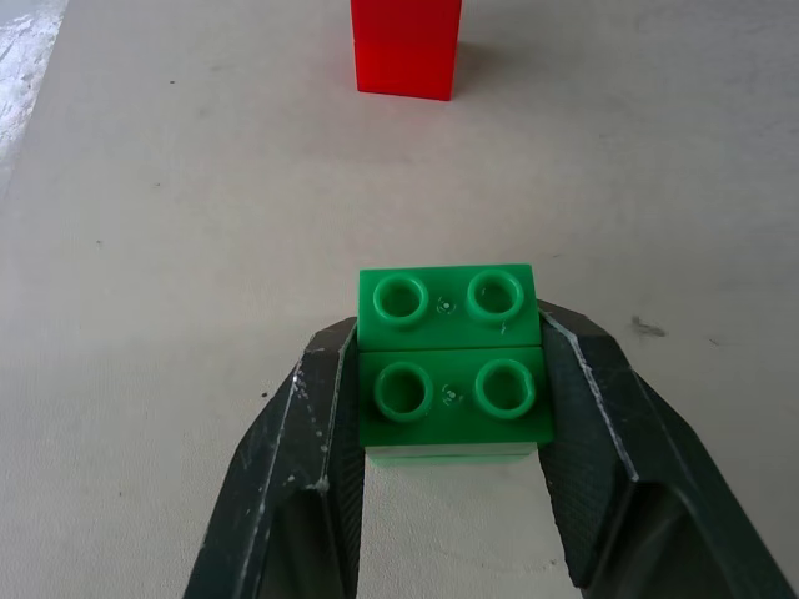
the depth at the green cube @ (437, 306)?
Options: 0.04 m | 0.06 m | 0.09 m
0.09 m
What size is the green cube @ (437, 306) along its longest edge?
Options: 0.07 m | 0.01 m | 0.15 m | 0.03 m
0.03 m
